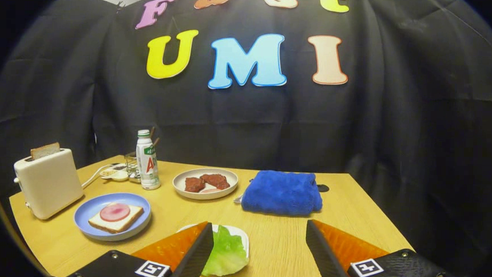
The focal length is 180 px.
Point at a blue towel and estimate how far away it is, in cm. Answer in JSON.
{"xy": [282, 193], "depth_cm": 40.3}
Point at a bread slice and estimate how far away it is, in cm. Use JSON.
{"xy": [117, 226], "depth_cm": 24.5}
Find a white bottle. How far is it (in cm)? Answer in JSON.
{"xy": [145, 149], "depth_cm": 47.5}
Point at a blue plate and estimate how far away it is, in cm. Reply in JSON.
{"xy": [132, 199], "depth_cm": 37.1}
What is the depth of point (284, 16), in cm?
67.2
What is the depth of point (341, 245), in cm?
9.4
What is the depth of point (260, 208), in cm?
40.1
